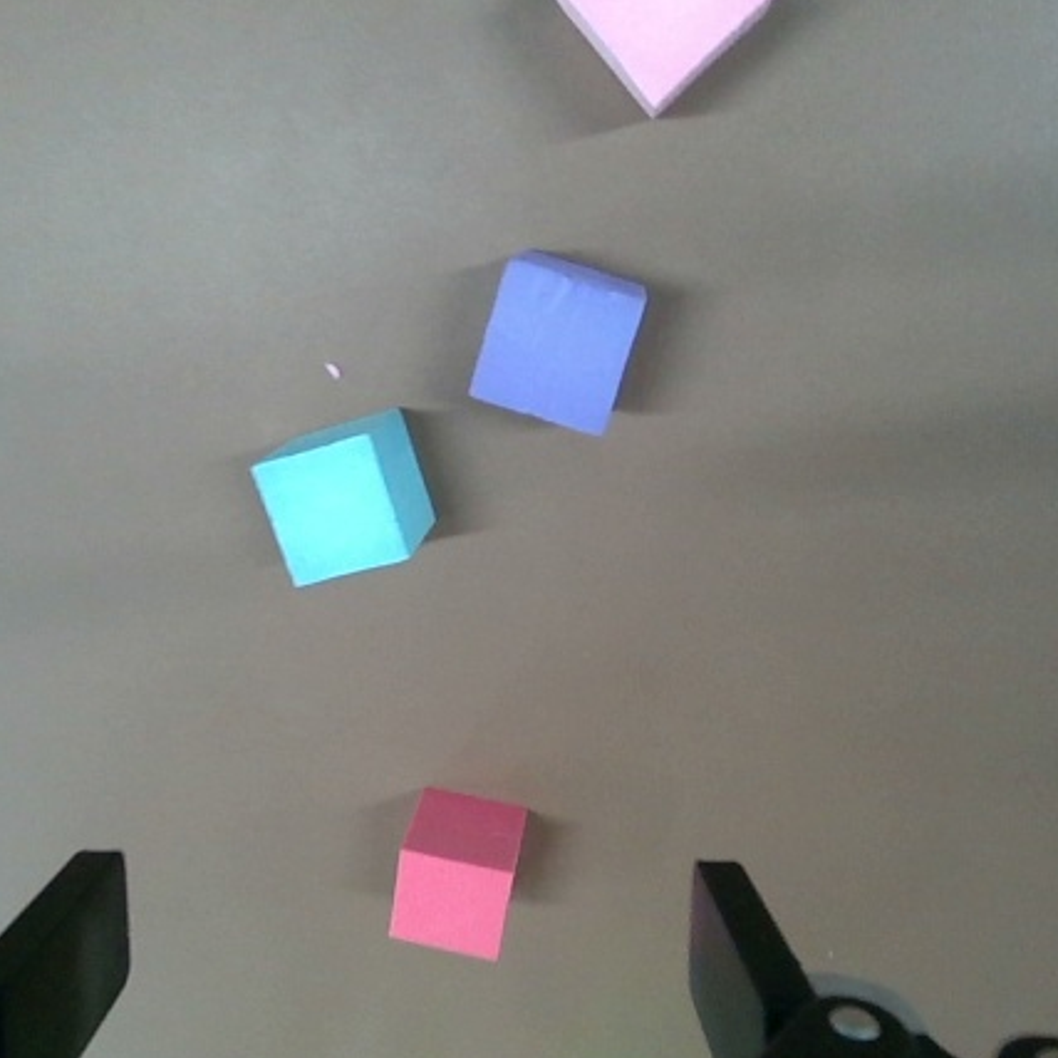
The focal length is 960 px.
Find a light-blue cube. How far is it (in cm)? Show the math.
Pixel: (340, 501)
Opposite edges: (271, 526), (421, 476)
Apparent size = √((421 - 271)² + (526 - 476)²) = 158 px
True size ≈ 7.7 cm
Depth = focal length · true size / apparent size = 960 · 7.7 / 158 = 46.8 cm
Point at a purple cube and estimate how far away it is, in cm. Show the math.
Pixel: (558, 340)
Opposite edges: (489, 319), (629, 364)
Apparent size = √((629 - 489)² + (364 - 319)²) = 147 px
True size ≈ 6.0 cm
Depth = focal length · true size / apparent size = 960 · 6.0 / 147 = 39.2 cm
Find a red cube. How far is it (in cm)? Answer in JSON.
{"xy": [464, 873], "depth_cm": 50.0}
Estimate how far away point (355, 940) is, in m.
0.601
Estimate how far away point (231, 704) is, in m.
0.554
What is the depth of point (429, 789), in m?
0.552
